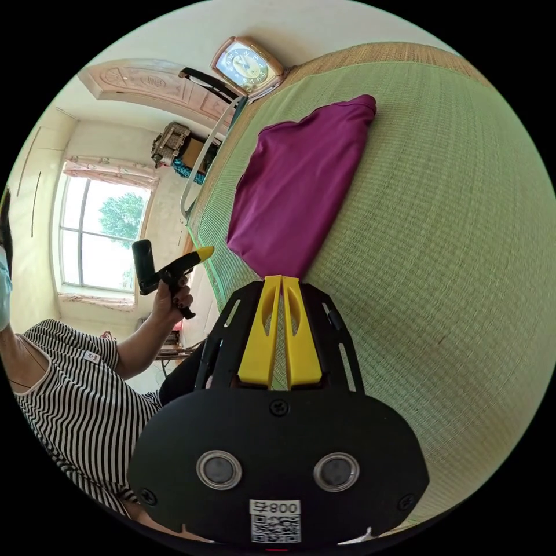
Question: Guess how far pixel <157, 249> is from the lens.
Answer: About 266.5 cm

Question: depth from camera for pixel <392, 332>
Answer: About 13.3 cm

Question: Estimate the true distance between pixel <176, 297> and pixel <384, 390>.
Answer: About 36.2 cm

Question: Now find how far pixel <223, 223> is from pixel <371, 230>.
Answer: About 43.6 cm

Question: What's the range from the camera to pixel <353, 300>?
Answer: About 16.7 cm

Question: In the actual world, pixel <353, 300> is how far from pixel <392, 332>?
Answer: About 5.5 cm

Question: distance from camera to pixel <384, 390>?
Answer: About 12.3 cm

